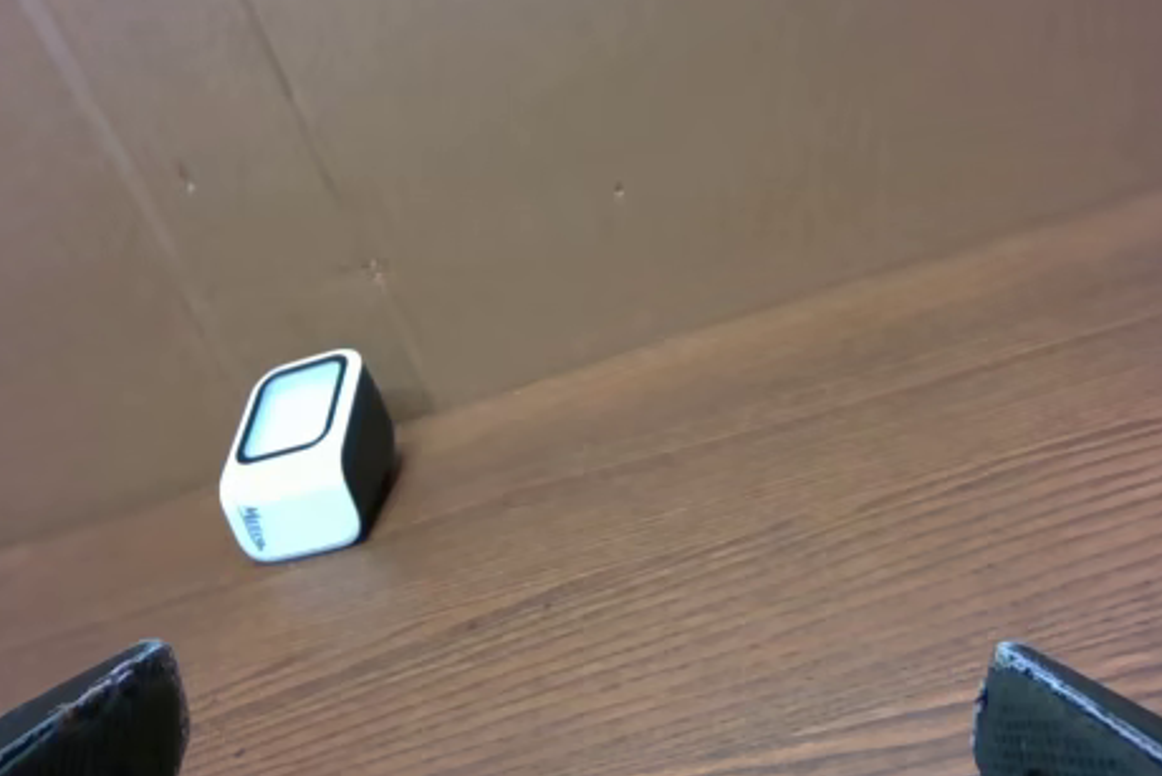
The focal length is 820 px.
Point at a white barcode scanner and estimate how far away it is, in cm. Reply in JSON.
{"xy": [306, 481], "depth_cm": 49.9}
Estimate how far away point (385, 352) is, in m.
0.647
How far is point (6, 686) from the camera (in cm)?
51.2
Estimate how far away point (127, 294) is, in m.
0.634
